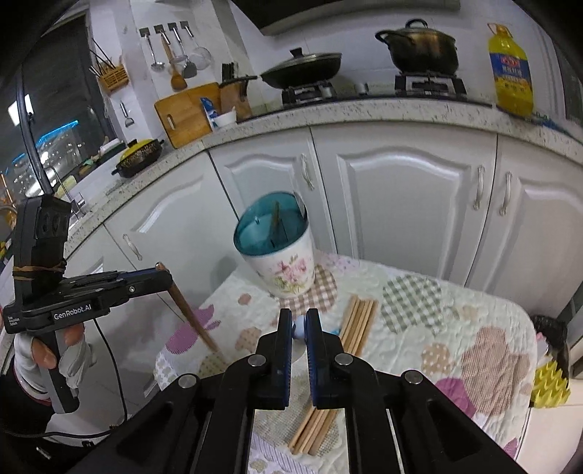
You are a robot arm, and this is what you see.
Nearer to camera: pixel (x=197, y=203), or pixel (x=145, y=240)? -> pixel (x=145, y=240)
camera to pixel (x=473, y=360) longer than camera to pixel (x=339, y=123)? -> no
pixel (x=163, y=133) further from lens than pixel (x=318, y=359) -> yes
Work out how far pixel (x=198, y=299) is from the camera's viewpoint. -> around 86.9 cm
How far is pixel (x=318, y=359) away from pixel (x=473, y=360)? -> around 27.9 cm
